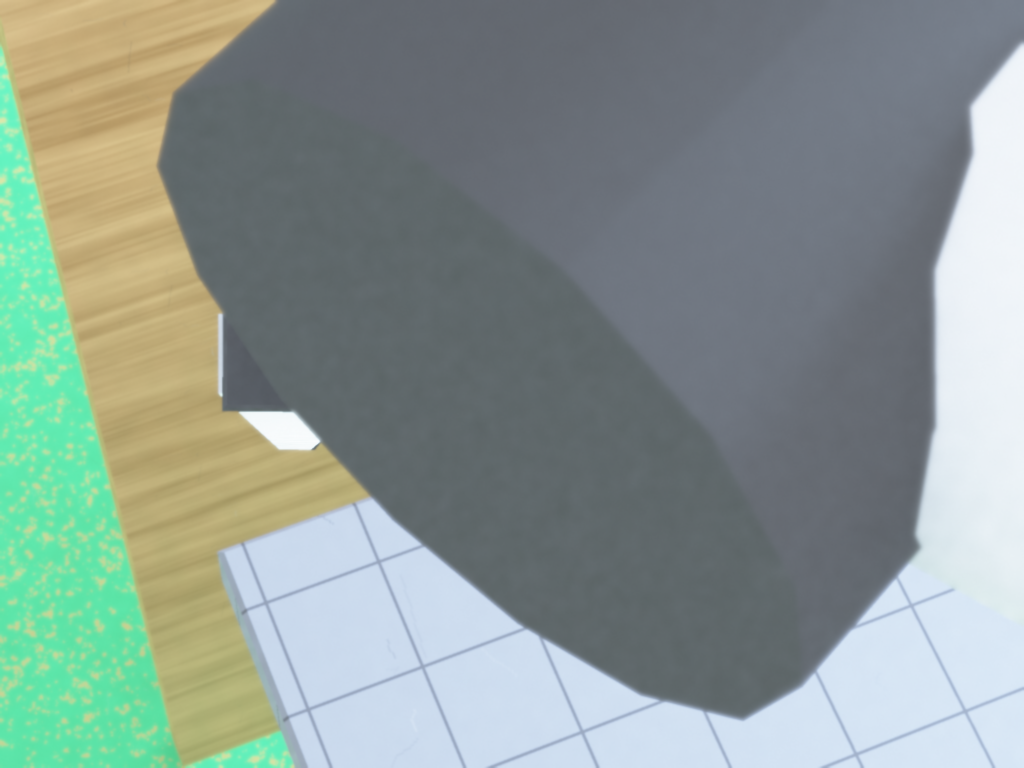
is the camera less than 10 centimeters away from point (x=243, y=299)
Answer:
no
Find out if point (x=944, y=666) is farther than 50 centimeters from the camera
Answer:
yes
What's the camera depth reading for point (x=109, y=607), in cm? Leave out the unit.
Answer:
161.8
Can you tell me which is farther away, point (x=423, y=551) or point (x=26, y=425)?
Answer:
point (x=26, y=425)
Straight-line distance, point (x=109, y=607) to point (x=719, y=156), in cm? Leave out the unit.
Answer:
141.7
